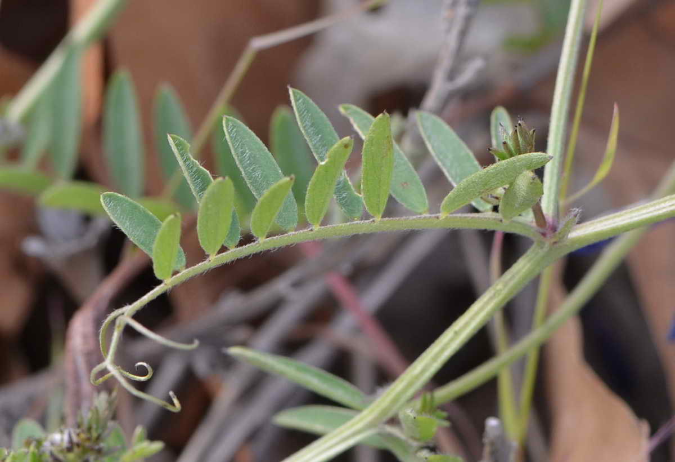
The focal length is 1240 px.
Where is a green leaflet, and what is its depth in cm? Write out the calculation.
Location: (304, 376)
Edges: (230, 347), (368, 401)
Apparent size = √((368 - 230)² + (401 - 347)²) = 148 px
Real size ≈ 2.0 cm
Distance from the camera = focal length × real size / apparent size = 1240 × 2.0 / 148 = 16.8 cm
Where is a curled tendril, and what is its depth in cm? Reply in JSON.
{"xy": [158, 337], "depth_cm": 14.8}
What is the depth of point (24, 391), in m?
0.240
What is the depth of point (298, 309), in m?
0.252
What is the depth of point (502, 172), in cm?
13.7
